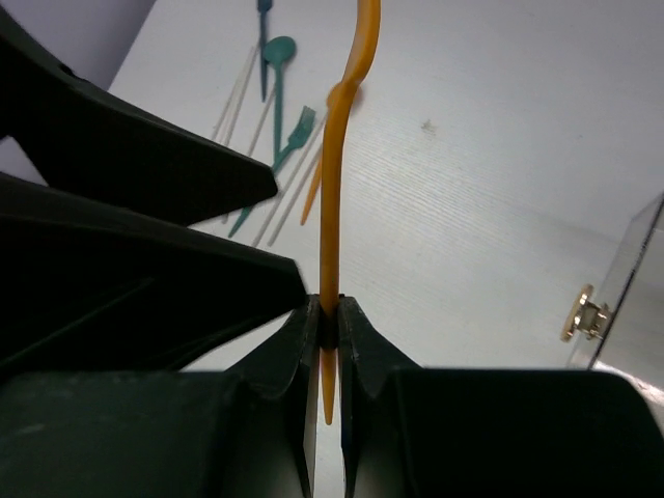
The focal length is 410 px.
(1) Is the teal spoon at (279, 49) further back in the scene than the spot at pixel (164, 155)?
Solution: yes
(2) Depth order question: does the spot at pixel (577, 176) come after the teal fork at (297, 130) going away from the camera?
Solution: no
(3) i need the depth for the spot at pixel (460, 192)
In centimeters, please.
Solution: The spot at pixel (460, 192) sits about 40.4 centimeters away.
(4) Determine whether the spot at pixel (442, 74) is positioned at a distance of less than 21 centimeters from the camera.
Solution: no
(5) Report the depth value at the spot at pixel (473, 154). In centimeters, please.
Solution: It's about 40.6 centimeters away.
(6) depth from camera for the spot at pixel (451, 186)
In centimeters, please.
Solution: Maybe 40.8 centimeters.
(7) What's the range from the camera to the spot at pixel (272, 108) in centimeters?
Solution: Close to 50.0 centimeters.
